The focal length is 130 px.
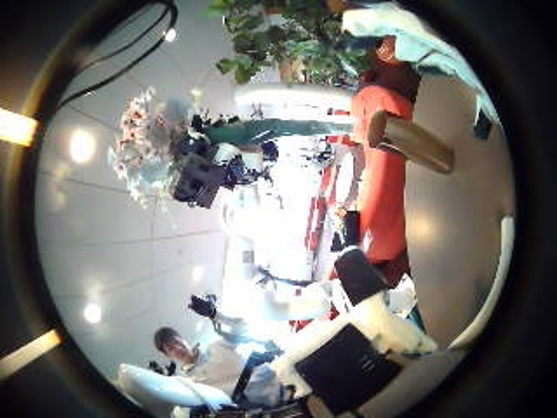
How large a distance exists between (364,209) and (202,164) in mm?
1164

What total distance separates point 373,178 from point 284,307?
1052mm

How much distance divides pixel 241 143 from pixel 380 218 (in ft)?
3.514

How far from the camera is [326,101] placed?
7.072 feet

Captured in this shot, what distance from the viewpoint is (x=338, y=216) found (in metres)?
1.129

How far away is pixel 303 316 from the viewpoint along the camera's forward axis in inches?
13.96

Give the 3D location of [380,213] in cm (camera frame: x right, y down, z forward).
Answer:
(77.8, 5.6, 81.0)

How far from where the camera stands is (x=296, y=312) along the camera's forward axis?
0.357 m

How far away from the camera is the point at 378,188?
78.6 cm

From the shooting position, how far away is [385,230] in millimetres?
843

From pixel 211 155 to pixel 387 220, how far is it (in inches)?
45.43

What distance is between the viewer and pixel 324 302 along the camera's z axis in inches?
14.99

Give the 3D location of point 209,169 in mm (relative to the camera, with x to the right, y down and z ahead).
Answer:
(-91, -50, 168)

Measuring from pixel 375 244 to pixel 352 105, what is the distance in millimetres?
2489

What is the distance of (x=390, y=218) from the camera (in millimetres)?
791

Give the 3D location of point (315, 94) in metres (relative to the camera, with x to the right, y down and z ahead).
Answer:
(0.842, -2.293, 2.132)

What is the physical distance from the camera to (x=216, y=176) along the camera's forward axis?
0.582ft
